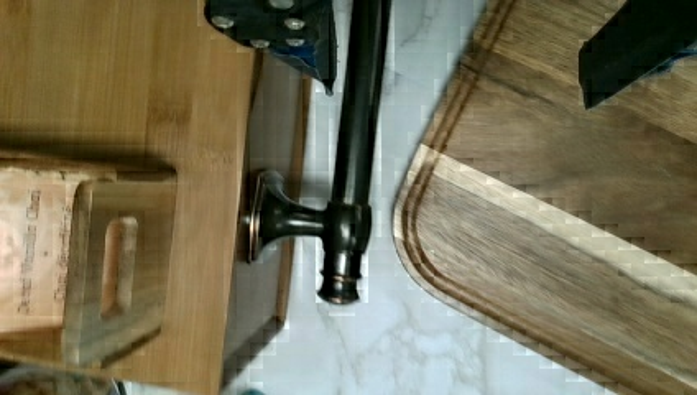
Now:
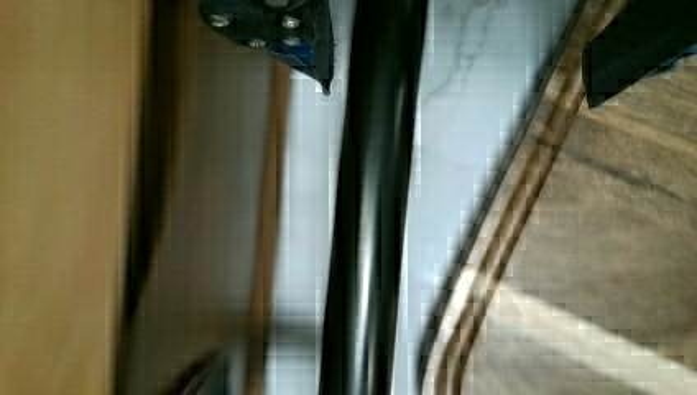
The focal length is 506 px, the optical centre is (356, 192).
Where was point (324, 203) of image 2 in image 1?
[337, 107]
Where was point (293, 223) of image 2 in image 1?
[317, 119]
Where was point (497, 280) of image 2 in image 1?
[440, 153]
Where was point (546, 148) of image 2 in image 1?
[472, 73]
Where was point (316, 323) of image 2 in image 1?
[329, 181]
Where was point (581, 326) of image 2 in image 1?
[488, 179]
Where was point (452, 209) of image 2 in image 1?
[417, 112]
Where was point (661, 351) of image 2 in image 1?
[538, 195]
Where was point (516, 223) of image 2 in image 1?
[454, 117]
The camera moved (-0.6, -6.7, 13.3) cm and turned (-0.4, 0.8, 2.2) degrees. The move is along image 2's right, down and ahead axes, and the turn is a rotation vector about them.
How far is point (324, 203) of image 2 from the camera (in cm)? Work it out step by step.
Same point in image 1: (337, 107)
Lens distortion: small
With the camera's turn undone = (337, 107) rotated by (0.4, -0.8, -2.2) degrees = (327, 104)
Shift in y = 104 - 203 = -99 px
Pixels from centre = 104 - 192 = -88 px
Depth = (focal length * move down - pixels from centre * move ahead) / shift = (506 * (-6.7) - (-88) * 13.3) / (-99) = (-3390.2 - (-1170.4)) / (-99) = -2219.8 / (-99) = 22.4 cm
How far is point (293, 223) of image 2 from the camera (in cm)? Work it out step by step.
Same point in image 1: (317, 119)
Lens distortion: small
With the camera's turn undone = (317, 119) rotated by (0.4, -0.8, -2.2) degrees = (307, 117)
Shift in y = 117 - 223 = -106 px
Pixels from centre = 117 - 192 = -75 px
Depth = (focal length * move down - pixels from centre * move ahead) / shift = (506 * (-6.7) - (-75) * 13.3) / (-106) = (-3390.2 - (-997.5)) / (-106) = -2392.7 / (-106) = 22.6 cm
